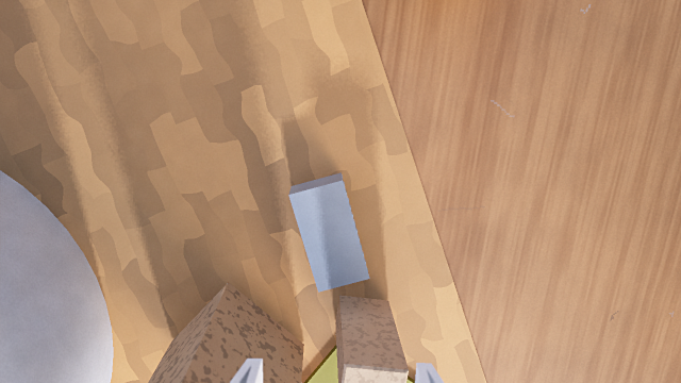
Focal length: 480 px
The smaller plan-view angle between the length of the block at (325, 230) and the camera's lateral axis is 75 deg.
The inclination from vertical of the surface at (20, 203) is 10 deg.
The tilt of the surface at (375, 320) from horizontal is 90 deg.
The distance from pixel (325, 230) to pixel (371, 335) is 2 inches.
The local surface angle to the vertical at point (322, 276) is 90 deg.
